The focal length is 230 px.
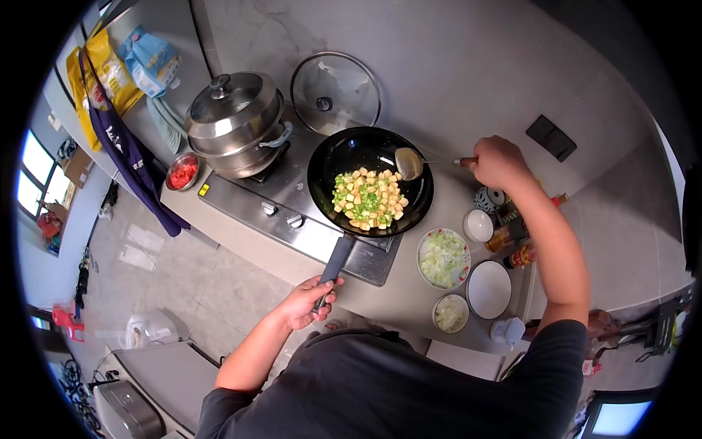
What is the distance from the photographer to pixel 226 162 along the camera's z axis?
0.541 m

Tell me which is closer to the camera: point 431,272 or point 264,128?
point 264,128

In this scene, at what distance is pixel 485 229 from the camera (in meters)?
0.680

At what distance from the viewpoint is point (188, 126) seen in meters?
0.407

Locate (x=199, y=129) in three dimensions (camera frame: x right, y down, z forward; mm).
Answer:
(-415, -236, 432)

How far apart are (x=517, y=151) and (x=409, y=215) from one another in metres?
0.369

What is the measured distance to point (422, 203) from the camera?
56.6cm

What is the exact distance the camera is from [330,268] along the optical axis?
1.486 ft

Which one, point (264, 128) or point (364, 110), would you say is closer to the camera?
point (264, 128)

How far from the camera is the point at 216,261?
1343mm

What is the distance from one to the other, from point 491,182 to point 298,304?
386 mm

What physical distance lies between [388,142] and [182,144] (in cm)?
83.5

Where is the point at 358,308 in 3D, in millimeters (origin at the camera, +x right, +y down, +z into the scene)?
(-5, 256, 628)

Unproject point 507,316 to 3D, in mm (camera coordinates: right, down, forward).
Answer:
(530, 341, 622)

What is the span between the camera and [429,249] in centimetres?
66.9

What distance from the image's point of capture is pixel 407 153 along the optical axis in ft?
1.963

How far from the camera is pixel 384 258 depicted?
64.5 centimetres

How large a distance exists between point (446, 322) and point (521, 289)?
1.291ft

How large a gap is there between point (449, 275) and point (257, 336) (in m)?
0.560

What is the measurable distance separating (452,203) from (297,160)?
619mm
